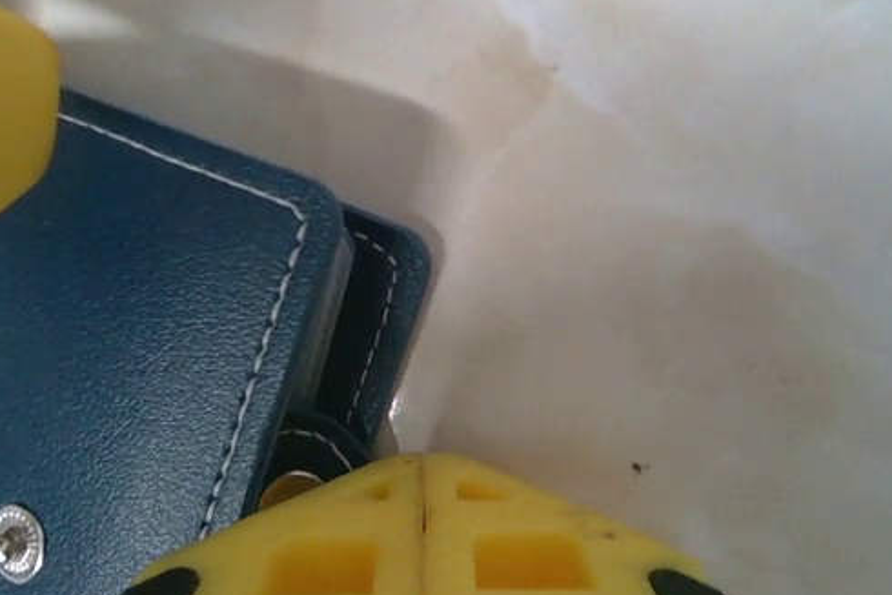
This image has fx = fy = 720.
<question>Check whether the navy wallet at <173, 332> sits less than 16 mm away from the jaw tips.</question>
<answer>No.</answer>
